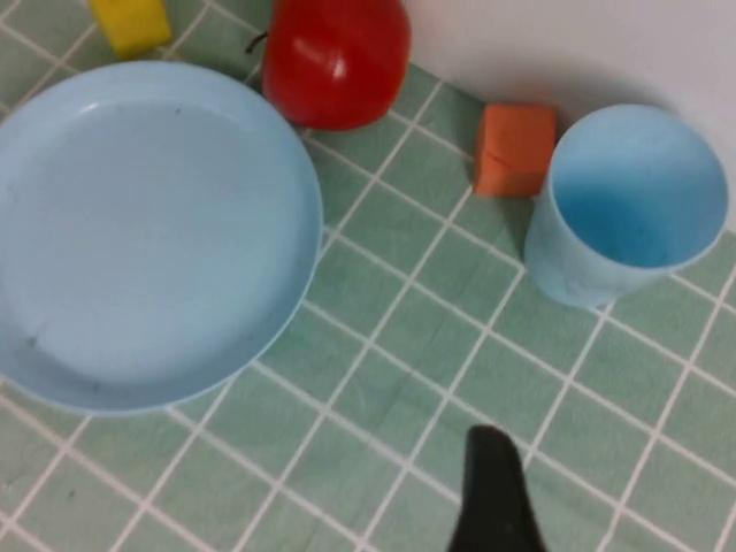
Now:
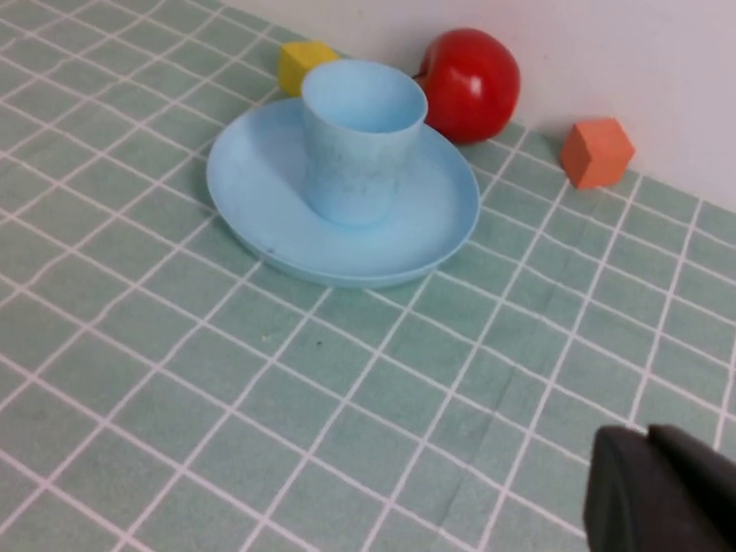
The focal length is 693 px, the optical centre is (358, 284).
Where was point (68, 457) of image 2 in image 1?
out of view
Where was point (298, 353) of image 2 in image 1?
[43, 511]
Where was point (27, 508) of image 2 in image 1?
out of view
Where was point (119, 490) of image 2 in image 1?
out of view
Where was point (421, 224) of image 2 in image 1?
[243, 280]
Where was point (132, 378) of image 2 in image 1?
out of view
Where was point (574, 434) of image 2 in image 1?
out of view
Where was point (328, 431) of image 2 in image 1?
out of view
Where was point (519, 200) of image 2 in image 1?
[392, 225]
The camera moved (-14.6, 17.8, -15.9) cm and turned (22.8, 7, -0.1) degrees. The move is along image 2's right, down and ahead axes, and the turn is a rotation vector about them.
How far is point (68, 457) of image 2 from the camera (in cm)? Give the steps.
Same point in image 1: out of view, so can't triangulate
Estimated depth ~ 34.1 cm
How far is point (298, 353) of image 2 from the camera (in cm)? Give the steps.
Same point in image 1: (43, 511)
Lens distortion: small
Corrected for the turn = (43, 511) rotated by (-22.8, -7, 0.1) degrees = (-173, 923)
Disparity in y = 923 - 353 = 570 px
Pixels from centre = 923 - 284 = 639 px
Depth = (focal length * move down - pixels from centre * move ahead) / disparity = (693 * 17.8 - 639 * (-15.9)) / 570 = (12335.4 - (-10160.1)) / 570 = 22495.5 / 570 = 39.5 cm
